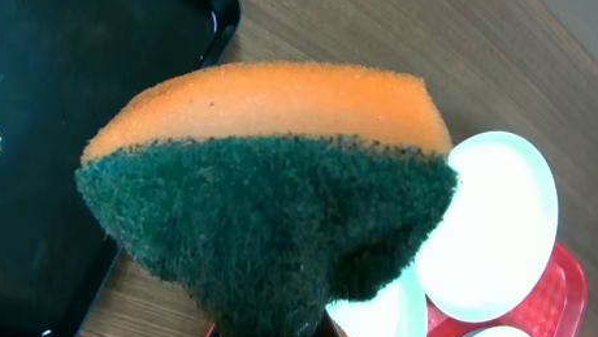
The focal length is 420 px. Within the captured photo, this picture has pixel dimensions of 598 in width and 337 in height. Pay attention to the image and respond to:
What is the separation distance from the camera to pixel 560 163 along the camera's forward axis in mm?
514

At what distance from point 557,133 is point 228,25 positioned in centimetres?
42.0

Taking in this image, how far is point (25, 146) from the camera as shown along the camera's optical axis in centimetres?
25.4

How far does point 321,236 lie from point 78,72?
26.1 cm

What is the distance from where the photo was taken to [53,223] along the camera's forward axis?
26.2cm

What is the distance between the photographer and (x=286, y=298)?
0.065 meters

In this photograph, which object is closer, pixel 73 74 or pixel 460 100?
pixel 73 74

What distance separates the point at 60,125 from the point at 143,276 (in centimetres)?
11.6

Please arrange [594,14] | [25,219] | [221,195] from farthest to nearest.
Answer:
1. [594,14]
2. [25,219]
3. [221,195]

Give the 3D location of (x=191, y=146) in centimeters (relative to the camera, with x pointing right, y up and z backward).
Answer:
(-1.6, 0.3, -6.3)

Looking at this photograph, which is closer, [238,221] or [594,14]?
[238,221]

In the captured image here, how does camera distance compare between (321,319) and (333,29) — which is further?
(333,29)

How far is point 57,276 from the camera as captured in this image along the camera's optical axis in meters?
0.263

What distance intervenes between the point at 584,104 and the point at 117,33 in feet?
1.781

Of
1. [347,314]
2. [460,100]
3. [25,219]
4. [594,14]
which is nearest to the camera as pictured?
[25,219]

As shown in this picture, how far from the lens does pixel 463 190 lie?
1.367 ft

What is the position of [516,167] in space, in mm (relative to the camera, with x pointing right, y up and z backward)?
(215, 1, -428)

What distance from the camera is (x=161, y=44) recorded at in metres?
0.293

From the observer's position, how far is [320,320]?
0.075m

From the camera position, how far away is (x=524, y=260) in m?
0.446

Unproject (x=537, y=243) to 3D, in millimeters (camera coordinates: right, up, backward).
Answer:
(246, -78, -447)
